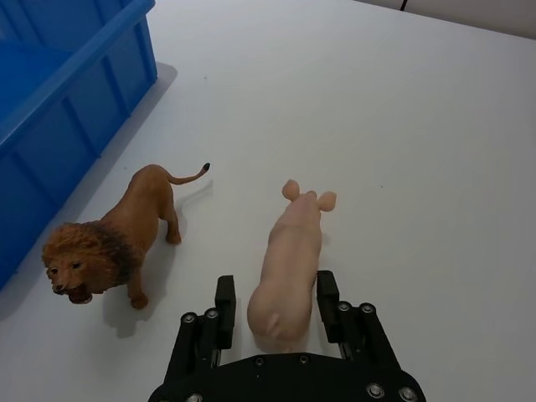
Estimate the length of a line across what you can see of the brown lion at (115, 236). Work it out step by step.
Real size ≈ 8.1 cm
Opposite edges: (80, 303), (154, 164)
Apparent size = √((154 − 80)² + (303 − 164)²) = 157 px
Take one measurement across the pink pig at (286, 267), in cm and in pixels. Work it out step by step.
Real size ≈ 2.8 cm
Opposite edges: (263, 262), (316, 274)
Apparent size = √((316 − 263)² + (274 − 262)²) = 54 px
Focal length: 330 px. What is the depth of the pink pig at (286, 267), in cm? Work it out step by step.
Depth = focal length × real size / apparent size = 330 × 2.8 / 54 = 17.1 cm
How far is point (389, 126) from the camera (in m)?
0.293
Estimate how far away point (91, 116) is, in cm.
22.6
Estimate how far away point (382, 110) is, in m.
0.304
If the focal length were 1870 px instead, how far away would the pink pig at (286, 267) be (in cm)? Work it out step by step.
Depth = focal length × real size / apparent size = 1870 × 2.8 / 54 = 97.0 cm
